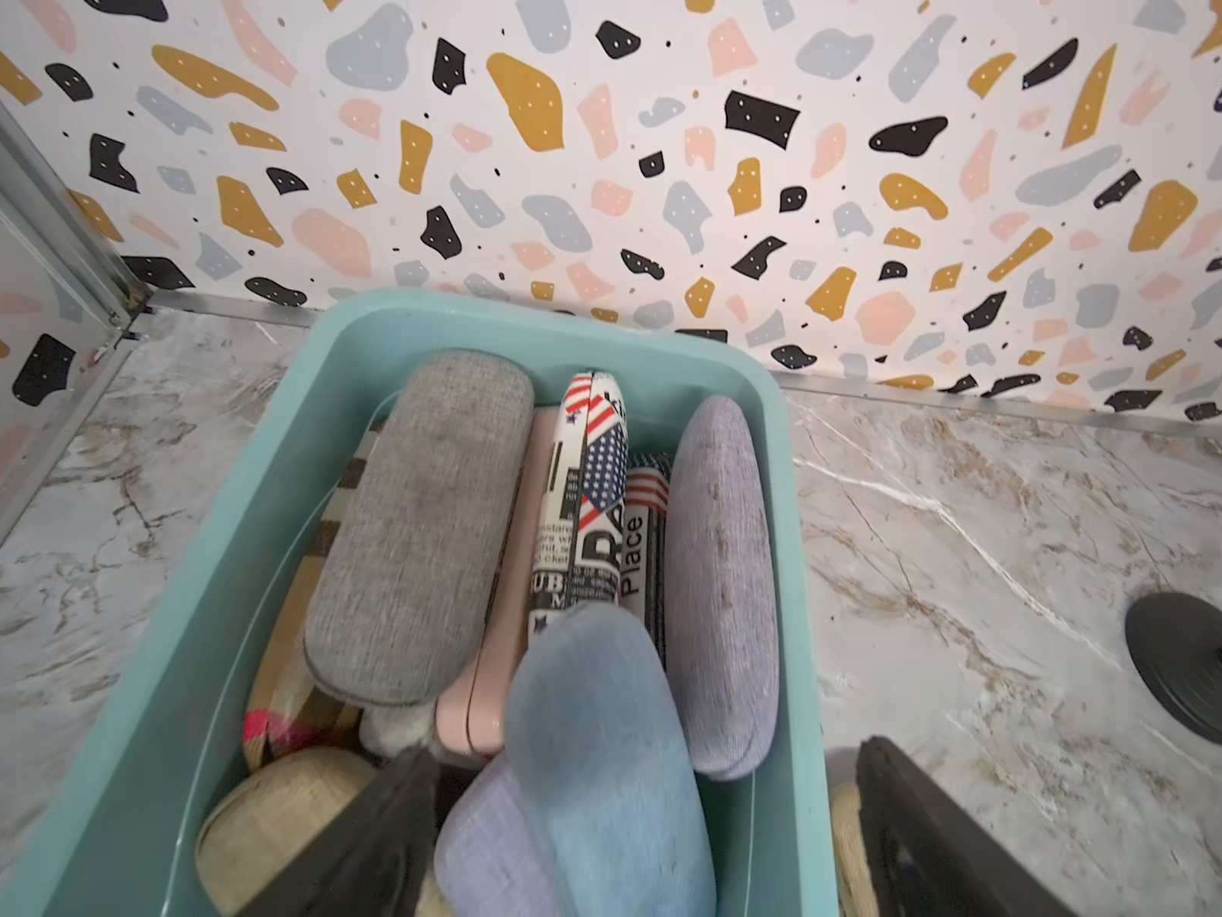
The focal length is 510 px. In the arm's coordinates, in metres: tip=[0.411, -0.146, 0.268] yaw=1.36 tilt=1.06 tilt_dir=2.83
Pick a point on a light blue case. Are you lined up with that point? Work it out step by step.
Light blue case: pixel (602, 762)
Where the gripper would land, going straight down: (602, 797)
Offset right in the picture ≈ -0.001 m
Offset up in the picture ≈ 0.008 m
Picture right, in the arm's axes = (cos(yaw), sin(yaw)) = (cos(1.36), sin(1.36)) = (0.209, 0.978)
Picture up, in the arm's axes = (-sin(yaw), cos(yaw)) = (-0.978, 0.209)
Move = offset right × picture right + offset up × picture up = -0.001 × (0.209, 0.978) + 0.008 × (-0.978, 0.209) = (-0.008, 0.001) m
New position = tip + move = (0.411, -0.146) + (-0.008, 0.001) = (0.403, -0.145) m
Distance to move = √((-0.008)² + 0.001²) = 0.008 m
Lined up (within 0.02 m)? 0.008 < 0.02, so yes
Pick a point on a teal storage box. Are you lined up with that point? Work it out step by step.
Teal storage box: pixel (156, 714)
Where the gripper would land, going straight down: (602, 797)
Offset right in the picture ≈ -0.140 m
Offset up in the picture ≈ 0.021 m
Picture right, in the arm's axes = (cos(yaw), sin(yaw)) = (cos(1.36), sin(1.36)) = (0.209, 0.978)
Picture up, in the arm's axes = (-sin(yaw), cos(yaw)) = (-0.978, 0.209)
Move = offset right × picture right + offset up × picture up = -0.140 × (0.209, 0.978) + 0.021 × (-0.978, 0.209) = (-0.050, -0.133) m
New position = tip + move = (0.411, -0.146) + (-0.050, -0.133) = (0.361, -0.279) m
Distance to move = √((-0.050)² + (-0.133)²) = 0.142 m
Lined up (within 0.02 m)? 0.142 ≥ 0.02, so no
